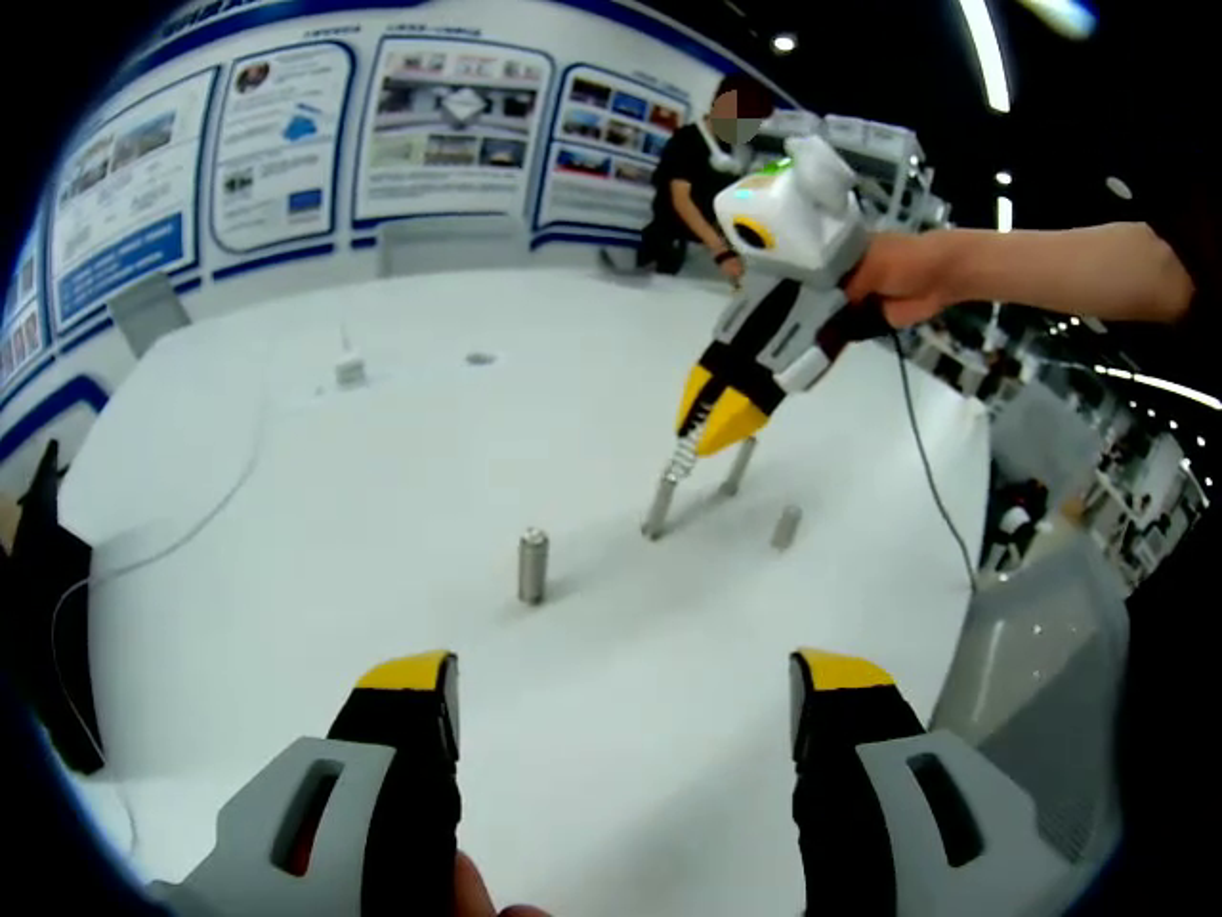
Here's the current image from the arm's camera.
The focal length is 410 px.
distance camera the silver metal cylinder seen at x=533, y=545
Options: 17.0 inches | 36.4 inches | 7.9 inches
7.9 inches
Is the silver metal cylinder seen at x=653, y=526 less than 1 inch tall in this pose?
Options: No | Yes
No
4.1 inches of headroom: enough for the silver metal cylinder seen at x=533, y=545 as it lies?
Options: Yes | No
Yes
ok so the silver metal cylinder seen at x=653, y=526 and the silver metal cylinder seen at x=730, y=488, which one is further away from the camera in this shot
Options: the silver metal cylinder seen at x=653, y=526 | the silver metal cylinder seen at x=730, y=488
the silver metal cylinder seen at x=730, y=488
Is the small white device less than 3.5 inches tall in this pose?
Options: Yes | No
Yes
